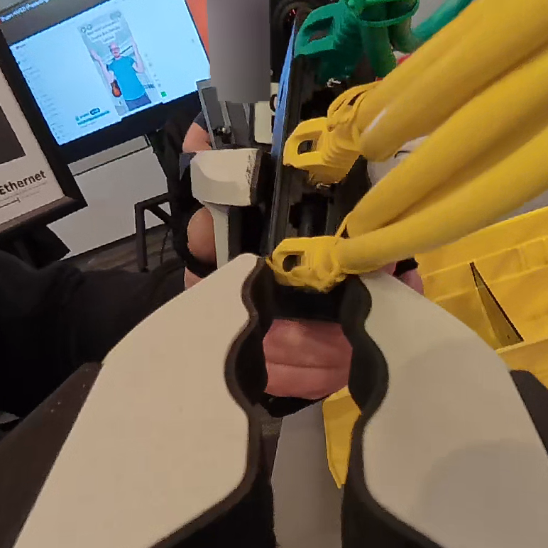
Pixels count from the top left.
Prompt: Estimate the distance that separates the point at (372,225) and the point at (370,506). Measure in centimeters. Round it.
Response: 5 centimeters

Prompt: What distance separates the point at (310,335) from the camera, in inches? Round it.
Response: 9 inches

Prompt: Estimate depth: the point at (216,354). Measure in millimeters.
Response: 95 millimeters

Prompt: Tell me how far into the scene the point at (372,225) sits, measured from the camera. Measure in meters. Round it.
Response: 0.10 meters

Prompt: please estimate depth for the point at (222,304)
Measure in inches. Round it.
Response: 4 inches

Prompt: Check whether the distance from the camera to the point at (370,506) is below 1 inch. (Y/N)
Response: N

